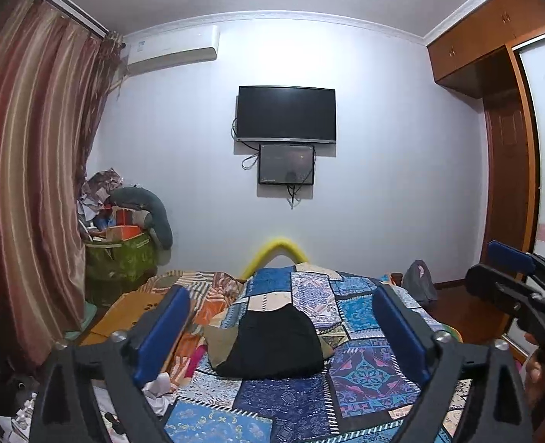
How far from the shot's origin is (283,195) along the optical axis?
5.752ft

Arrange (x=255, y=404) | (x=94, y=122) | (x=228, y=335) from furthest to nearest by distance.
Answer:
(x=94, y=122) > (x=228, y=335) > (x=255, y=404)

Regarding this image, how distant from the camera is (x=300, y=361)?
0.49 meters

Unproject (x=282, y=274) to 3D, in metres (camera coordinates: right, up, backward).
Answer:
(0.045, -0.231, -1.019)

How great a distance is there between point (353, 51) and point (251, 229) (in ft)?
5.77

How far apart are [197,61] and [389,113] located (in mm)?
1665

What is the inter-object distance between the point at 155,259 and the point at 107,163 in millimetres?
987

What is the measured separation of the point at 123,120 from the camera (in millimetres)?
1644

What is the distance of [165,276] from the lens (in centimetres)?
119.0

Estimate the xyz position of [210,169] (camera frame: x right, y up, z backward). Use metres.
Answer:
(-0.474, 0.396, -1.722)

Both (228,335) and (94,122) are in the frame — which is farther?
(94,122)

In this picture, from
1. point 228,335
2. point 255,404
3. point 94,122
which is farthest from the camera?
point 94,122

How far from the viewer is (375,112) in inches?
64.50

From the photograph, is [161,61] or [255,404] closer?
[255,404]

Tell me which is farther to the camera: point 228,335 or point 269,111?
point 269,111

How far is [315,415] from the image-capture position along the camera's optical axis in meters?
0.32

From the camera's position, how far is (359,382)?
412 millimetres

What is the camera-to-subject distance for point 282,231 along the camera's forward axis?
70.75 inches

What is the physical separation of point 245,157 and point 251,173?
12.9 centimetres

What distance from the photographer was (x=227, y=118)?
1659 mm

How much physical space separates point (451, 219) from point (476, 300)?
860 millimetres

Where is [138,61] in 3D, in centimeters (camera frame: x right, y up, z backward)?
(-117.3, 137.4, -144.3)

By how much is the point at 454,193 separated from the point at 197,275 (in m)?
2.26
